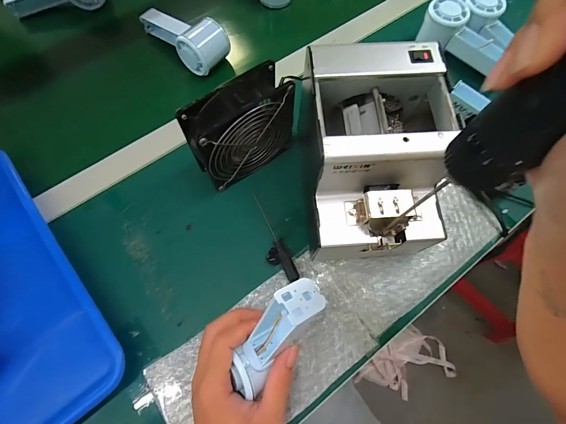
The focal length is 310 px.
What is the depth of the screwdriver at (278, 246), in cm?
36.3
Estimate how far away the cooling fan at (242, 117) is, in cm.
35.2
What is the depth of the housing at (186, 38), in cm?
45.2
